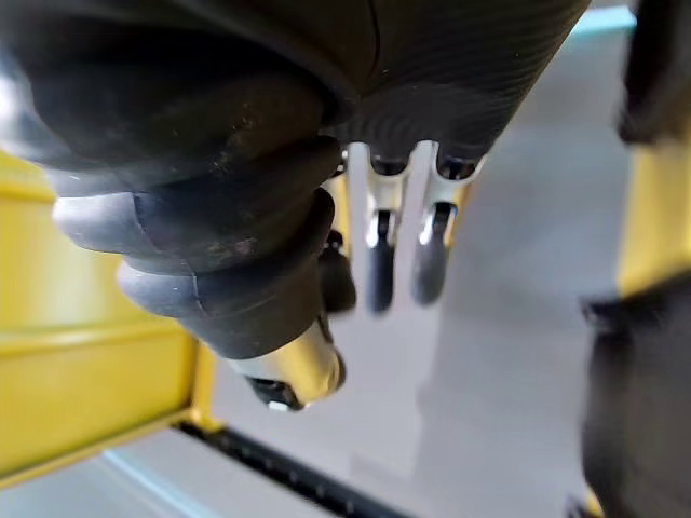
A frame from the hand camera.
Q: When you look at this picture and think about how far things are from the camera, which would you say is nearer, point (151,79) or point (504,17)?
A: I'd say point (151,79).
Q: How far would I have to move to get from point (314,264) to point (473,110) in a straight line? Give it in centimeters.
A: 5.6 cm or so.
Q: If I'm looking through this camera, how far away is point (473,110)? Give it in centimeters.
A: The depth is 8.3 cm.
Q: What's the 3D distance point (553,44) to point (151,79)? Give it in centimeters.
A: I'd say 7.8 cm.
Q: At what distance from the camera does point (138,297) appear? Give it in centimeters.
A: Estimated at 7.0 cm.
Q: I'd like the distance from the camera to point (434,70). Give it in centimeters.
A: I'd estimate 7.0 cm.
